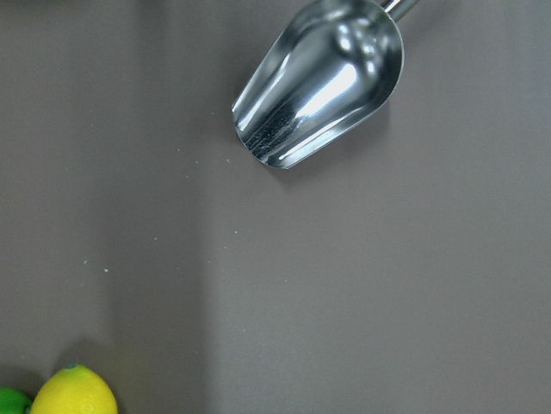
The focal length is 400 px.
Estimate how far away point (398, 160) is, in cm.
34.9
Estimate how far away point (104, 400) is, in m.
0.316
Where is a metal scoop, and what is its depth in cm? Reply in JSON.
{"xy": [330, 71], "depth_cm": 32.3}
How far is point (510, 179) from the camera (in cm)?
35.0
